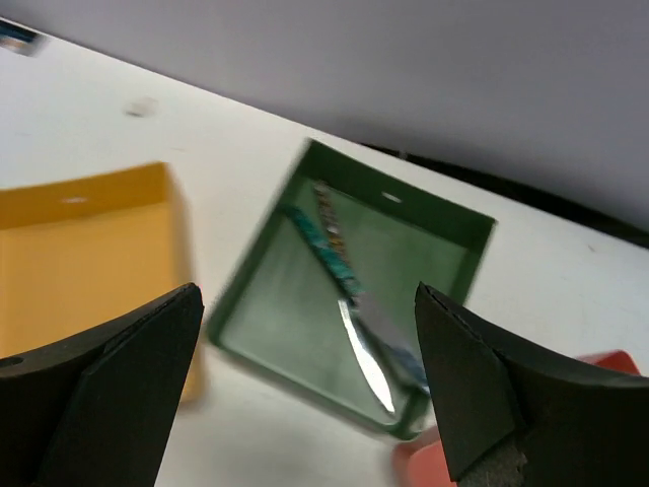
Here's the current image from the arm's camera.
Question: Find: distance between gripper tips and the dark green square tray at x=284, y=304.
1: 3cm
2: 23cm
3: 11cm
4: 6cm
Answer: 2

